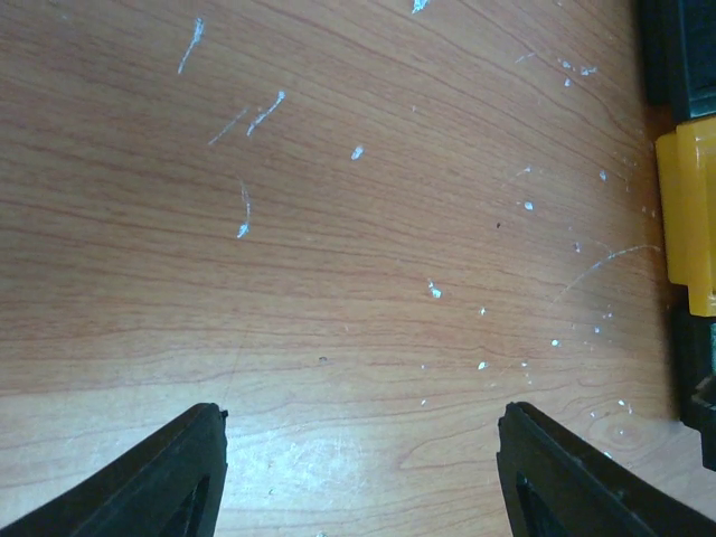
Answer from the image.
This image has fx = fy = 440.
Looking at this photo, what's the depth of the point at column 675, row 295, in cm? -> 31.3 centimetres
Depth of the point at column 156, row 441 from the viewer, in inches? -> 2.9 inches
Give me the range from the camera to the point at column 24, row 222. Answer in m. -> 0.118 metres
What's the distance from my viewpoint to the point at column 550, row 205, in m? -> 0.232 metres
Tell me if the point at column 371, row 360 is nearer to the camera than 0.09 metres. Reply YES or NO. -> NO
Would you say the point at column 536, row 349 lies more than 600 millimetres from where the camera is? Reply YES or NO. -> NO
